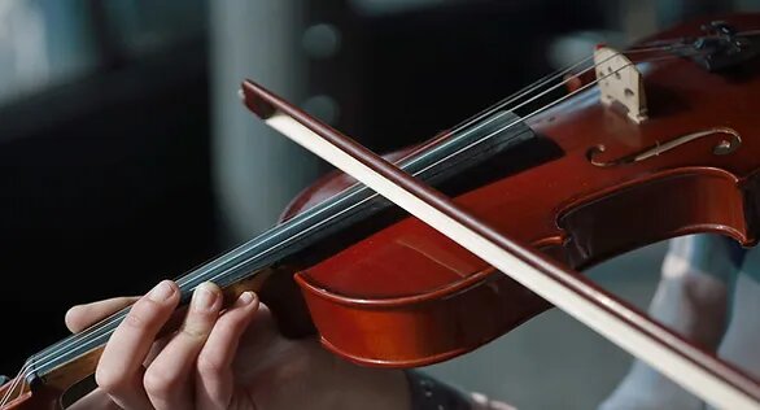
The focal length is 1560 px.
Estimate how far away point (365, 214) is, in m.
0.60
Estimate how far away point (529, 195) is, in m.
0.61
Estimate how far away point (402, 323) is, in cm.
56.5
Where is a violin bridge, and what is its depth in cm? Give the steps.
Position in the image: (620, 83)
Edges: (599, 46), (641, 121)
Size in pixels = √((641 - 599)² + (121 - 46)²) = 86 px
Real size ≈ 3.6 cm
Depth = focal length · real size / size in pixels = 1560 · 3.6 / 86 = 65.3 cm
